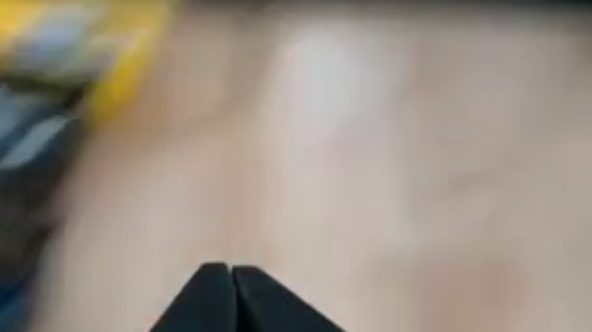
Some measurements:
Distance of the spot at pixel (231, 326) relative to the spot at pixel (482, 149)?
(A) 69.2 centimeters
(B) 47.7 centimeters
(B)

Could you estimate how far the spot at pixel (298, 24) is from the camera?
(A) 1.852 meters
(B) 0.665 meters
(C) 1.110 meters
(B)

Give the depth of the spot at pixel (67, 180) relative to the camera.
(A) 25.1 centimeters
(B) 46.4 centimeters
(B)

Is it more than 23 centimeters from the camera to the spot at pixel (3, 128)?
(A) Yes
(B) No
(A)

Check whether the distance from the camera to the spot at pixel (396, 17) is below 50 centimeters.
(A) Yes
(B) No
(B)

